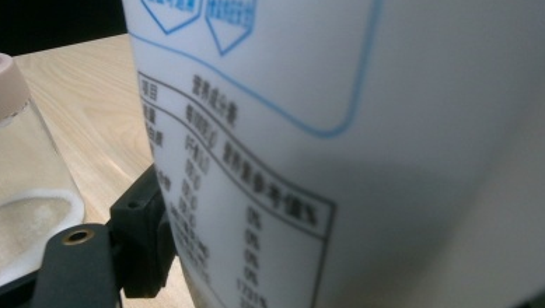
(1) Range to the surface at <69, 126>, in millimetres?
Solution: Around 273 mm.
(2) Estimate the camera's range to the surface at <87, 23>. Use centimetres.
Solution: Around 60.3 cm.
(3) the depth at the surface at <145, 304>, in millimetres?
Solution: Around 134 mm.
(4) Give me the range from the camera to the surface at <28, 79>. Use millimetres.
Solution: Around 381 mm.
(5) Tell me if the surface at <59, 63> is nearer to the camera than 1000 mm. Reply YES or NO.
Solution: YES.
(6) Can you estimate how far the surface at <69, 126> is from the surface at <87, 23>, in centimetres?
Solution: Around 45.1 cm.
